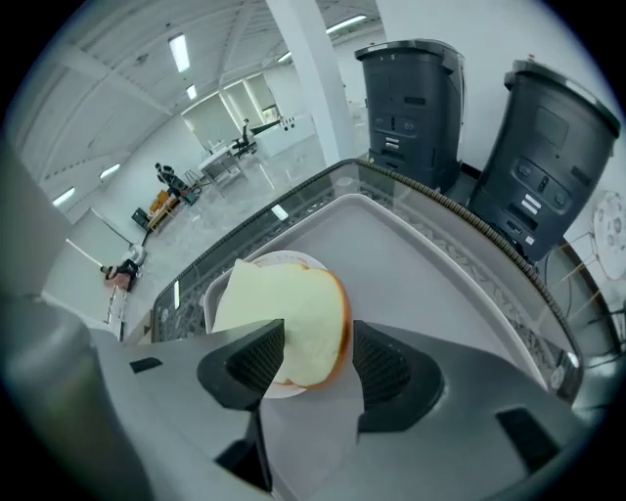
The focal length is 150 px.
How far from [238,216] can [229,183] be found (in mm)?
1670

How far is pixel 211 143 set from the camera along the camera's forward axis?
408.6 centimetres

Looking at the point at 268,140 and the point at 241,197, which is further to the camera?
the point at 268,140

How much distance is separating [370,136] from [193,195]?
4643 mm

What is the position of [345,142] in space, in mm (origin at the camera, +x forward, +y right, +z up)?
(1081, 261, 911)

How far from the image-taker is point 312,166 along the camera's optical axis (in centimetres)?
232.7

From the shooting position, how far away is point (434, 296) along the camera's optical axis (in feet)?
0.85

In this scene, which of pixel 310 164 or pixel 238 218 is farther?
pixel 310 164

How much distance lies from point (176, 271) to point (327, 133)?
9.591 ft

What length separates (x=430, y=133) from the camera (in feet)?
1.85

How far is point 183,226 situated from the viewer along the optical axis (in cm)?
281.5

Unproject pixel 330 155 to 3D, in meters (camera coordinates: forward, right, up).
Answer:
(1.222, 0.140, 0.871)

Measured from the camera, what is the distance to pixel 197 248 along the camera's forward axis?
2091 mm

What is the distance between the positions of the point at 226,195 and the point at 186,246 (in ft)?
4.36

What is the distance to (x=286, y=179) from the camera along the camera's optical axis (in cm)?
233.5

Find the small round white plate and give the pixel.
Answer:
[293,256]

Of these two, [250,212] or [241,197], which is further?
[241,197]

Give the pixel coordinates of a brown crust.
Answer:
(346, 332)

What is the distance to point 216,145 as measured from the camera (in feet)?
13.02
